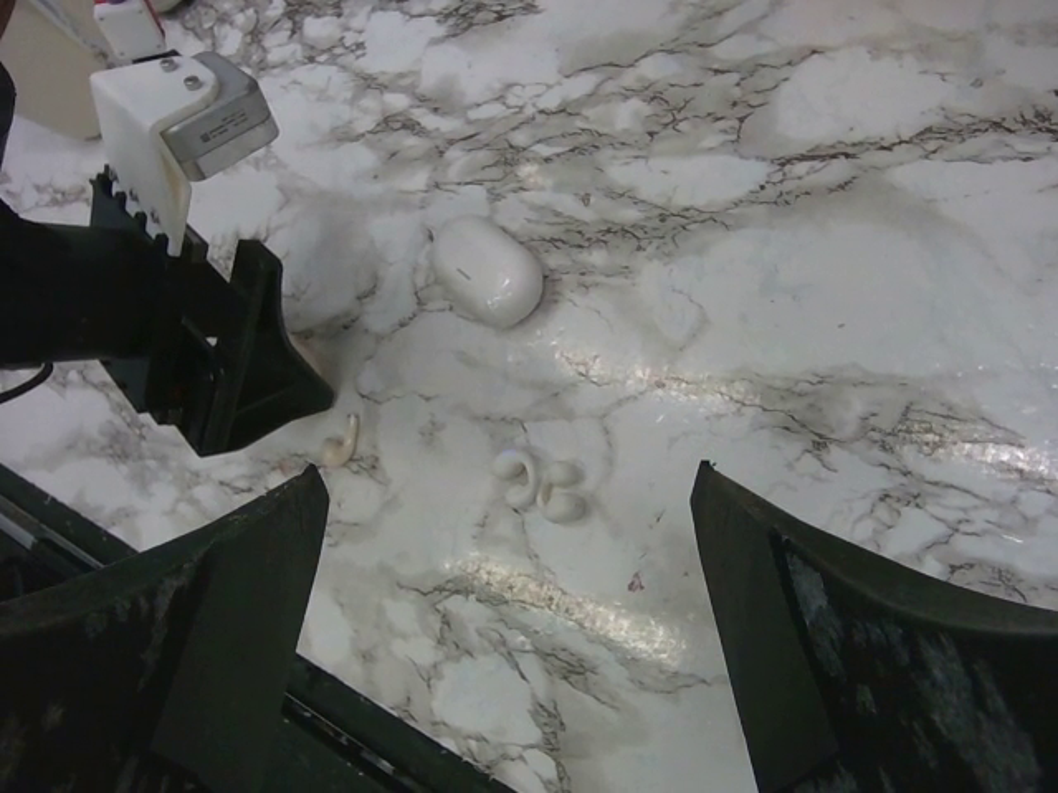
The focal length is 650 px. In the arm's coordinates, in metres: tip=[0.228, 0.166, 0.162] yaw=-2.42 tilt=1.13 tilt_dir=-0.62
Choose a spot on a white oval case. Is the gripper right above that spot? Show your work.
White oval case: at (483, 273)
Spot straight below the gripper: (673, 508)
Gap right in the image ≈ -0.077 m
Gap up in the image ≈ 0.112 m
Image right, in the arm's axes = (cos(yaw), sin(yaw)) = (cos(-2.42), sin(-2.42)) = (-0.751, -0.661)
Image up, in the arm's axes = (-sin(yaw), cos(yaw)) = (0.661, -0.751)
Move = gap right × image right + gap up × image up = -0.077 × (-0.751, -0.661) + 0.112 × (0.661, -0.751) = (0.132, -0.033) m
Goal = tip + move = (0.228, 0.166) + (0.132, -0.033) = (0.360, 0.133) m
Distance to move = √(0.132² + (-0.033)²) = 0.136 m
Lined up (within 0.02 m)? 0.136 ≥ 0.02, so no
